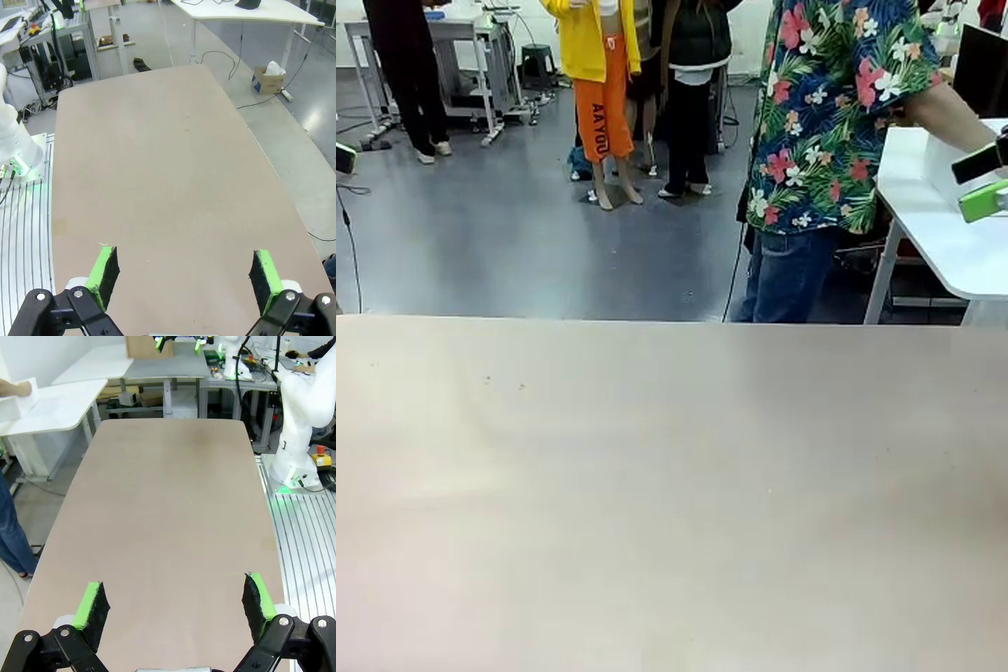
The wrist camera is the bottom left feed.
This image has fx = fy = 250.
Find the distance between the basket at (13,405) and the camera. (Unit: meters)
1.157 m

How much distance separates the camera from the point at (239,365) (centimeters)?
181.0 cm

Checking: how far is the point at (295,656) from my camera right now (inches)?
3.3 in

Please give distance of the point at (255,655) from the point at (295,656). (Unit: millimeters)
31 mm

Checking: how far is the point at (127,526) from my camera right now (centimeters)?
66.4 cm

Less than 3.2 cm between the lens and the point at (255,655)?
nope

